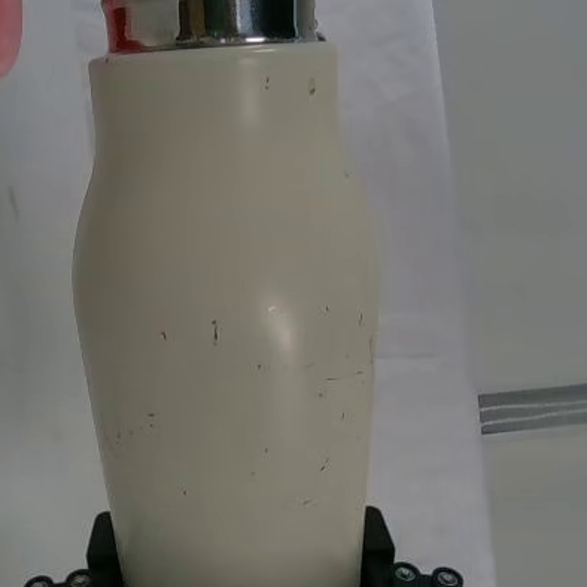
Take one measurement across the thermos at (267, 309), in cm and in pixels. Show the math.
True size ≈ 6.2 cm
Opposite edges: (76, 309), (376, 309)
Size in the image = 376 - 76 = 300 px
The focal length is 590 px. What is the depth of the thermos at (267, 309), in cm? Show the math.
Distance from the camera = focal length · true size / size in the image = 590 · 6.2 / 300 = 12.2 cm
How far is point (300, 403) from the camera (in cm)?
11.7
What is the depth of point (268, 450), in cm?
12.0
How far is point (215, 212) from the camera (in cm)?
10.2
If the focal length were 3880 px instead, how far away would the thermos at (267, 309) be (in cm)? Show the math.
Distance from the camera = focal length · true size / size in the image = 3880 · 6.2 / 300 = 80.2 cm
